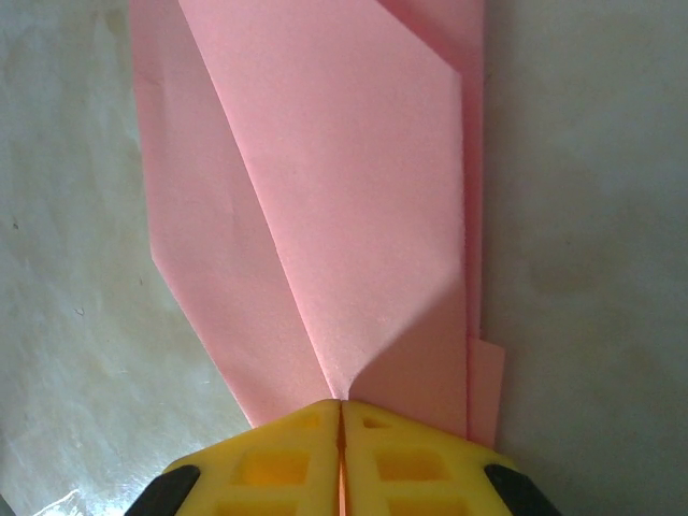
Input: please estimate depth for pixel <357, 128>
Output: 3.0 inches.
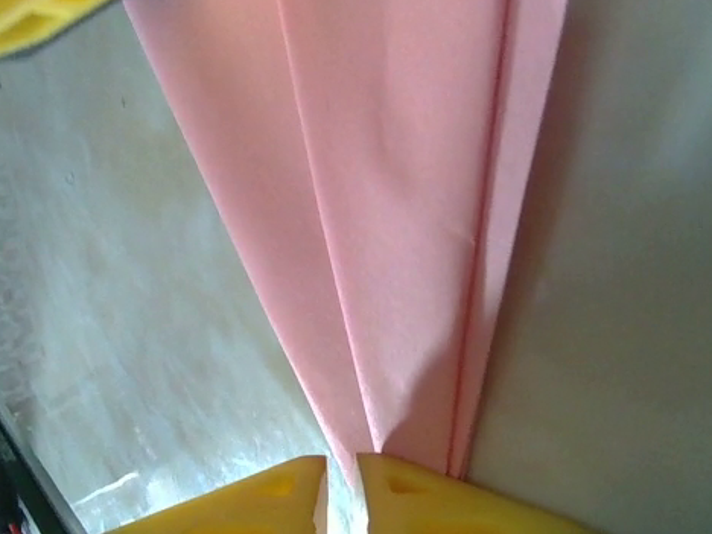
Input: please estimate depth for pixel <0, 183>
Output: 8.7 inches.
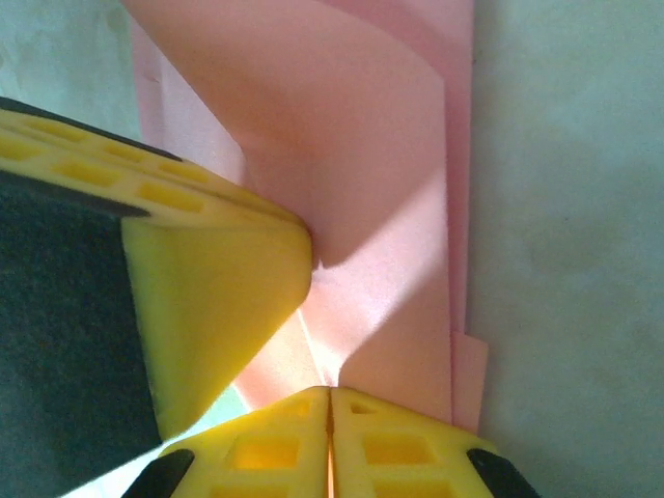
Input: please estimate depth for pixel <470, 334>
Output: 2.8 inches.
